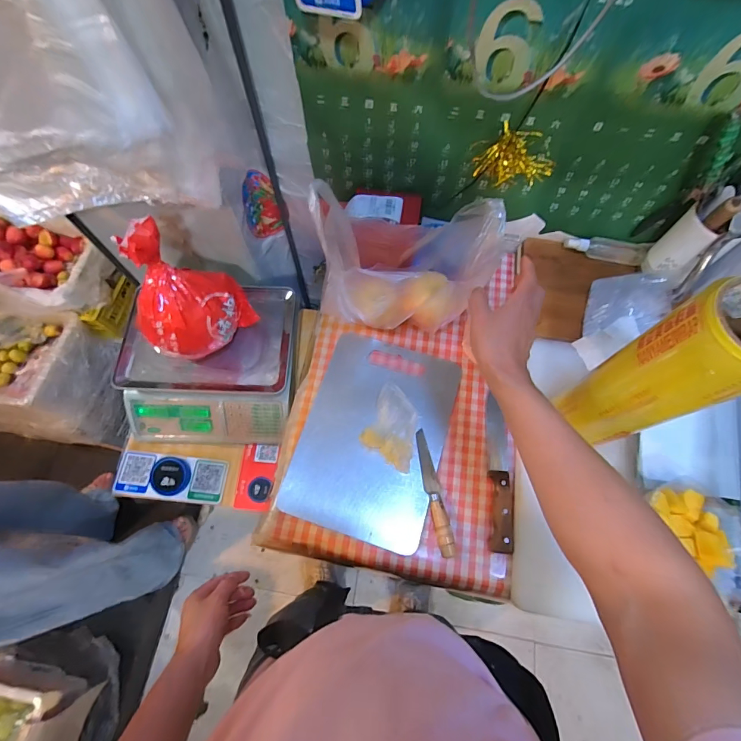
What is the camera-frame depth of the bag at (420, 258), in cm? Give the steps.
Edges: (321, 249), (509, 249)
True span parallel to the image plane: about 29.2 cm
Span in pixels = 509 - 321 = 188 px
Focal length: about 390 px
Distance from the camera = focal length * true span / span in pixels = 390 * 29.2 / 188 = 60.6 cm
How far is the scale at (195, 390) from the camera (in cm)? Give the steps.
Edges: (115, 366), (295, 365)
True span parallel to the image plane: about 36.9 cm
Span in pixels = sqrt((295 - 115)^2 + (366 - 365)^2) = 180 px
Distance from the camera = focal length * true span / span in pixels = 390 * 36.9 / 180 = 80.0 cm
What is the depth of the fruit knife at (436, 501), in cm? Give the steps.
Edges: (418, 430), (450, 557)
True span parallel to the image plane: about 21.2 cm
Span in pixels = sqrt((450 - 418)^2 + (557 - 430)^2) = 131 px
Distance from the camera = focal length * true span / span in pixels = 390 * 21.2 / 131 = 63.1 cm
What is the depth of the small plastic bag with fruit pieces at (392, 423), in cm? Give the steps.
Edges: (398, 386), (368, 449)
True span parallel to the image plane: about 11.6 cm
Span in pixels = sqrt((398 - 368)^2 + (449 - 386)^2) = 70 px
Distance from the camera = focal length * true span / span in pixels = 390 * 11.6 / 70 = 64.6 cm
